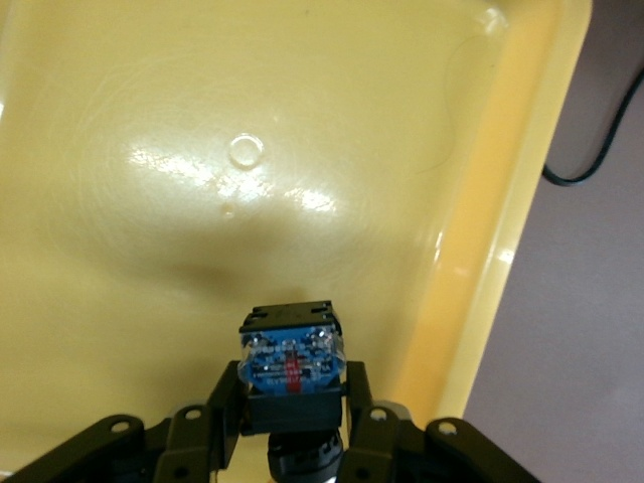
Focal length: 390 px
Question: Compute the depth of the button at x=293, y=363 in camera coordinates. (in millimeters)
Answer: Estimated at 139mm.

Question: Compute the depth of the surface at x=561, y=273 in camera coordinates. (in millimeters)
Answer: Estimated at 226mm.

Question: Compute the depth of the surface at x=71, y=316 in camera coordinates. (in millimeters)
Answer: Estimated at 173mm.

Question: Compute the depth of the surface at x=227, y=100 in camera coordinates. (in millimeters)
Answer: Estimated at 181mm.

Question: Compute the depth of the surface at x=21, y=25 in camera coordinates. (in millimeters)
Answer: Estimated at 162mm.

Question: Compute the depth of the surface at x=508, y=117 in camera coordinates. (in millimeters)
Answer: Estimated at 192mm.

